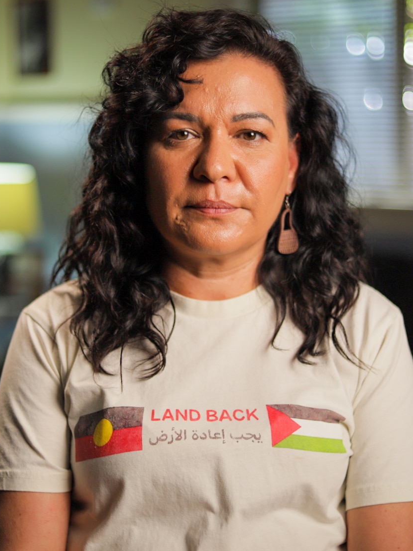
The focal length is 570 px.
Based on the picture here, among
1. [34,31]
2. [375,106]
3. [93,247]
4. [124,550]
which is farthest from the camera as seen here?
[34,31]

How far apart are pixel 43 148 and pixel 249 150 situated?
8.83ft

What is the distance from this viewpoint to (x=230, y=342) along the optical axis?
43.2 inches

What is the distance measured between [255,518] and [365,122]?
2.33 m

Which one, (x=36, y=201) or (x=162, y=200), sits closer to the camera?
(x=162, y=200)

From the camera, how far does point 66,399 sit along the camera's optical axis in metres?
1.08

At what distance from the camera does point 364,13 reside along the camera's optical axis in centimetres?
285

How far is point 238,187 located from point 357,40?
223 cm

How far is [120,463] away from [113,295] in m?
0.33

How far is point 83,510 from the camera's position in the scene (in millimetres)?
1086

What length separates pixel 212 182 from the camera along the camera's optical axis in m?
1.02

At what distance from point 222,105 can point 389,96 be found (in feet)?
6.93

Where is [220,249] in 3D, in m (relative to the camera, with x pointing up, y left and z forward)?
(0.05, -0.03, 1.05)

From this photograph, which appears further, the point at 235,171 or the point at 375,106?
the point at 375,106

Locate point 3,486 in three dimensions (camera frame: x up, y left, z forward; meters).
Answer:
(-0.39, 0.37, 1.06)

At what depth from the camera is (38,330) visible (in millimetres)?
1125

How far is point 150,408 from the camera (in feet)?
3.40

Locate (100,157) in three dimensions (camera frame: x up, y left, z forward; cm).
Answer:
(24, 22, 119)

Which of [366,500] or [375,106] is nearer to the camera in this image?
[366,500]

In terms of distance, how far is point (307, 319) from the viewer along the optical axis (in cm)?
115

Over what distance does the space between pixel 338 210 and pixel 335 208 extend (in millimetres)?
14

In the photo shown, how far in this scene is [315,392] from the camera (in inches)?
42.2

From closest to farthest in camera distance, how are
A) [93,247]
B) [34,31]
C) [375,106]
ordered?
[93,247] → [375,106] → [34,31]
